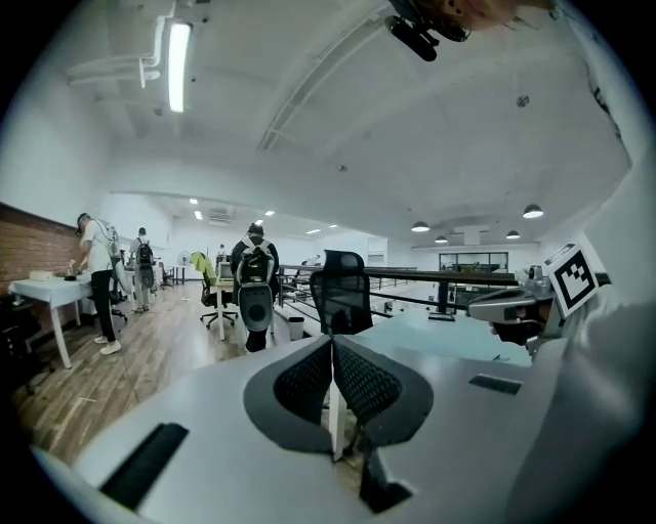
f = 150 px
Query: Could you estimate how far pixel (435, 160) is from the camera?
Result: 2.6 m
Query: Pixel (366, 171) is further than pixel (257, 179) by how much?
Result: 0.7 m
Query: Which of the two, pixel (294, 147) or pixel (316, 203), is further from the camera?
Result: pixel (316, 203)
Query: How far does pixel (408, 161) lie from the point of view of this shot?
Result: 2.8 m
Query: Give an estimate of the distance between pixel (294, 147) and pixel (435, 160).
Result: 2.9 m
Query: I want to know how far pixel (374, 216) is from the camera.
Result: 4.2 m
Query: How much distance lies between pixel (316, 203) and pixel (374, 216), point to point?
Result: 1.9 m
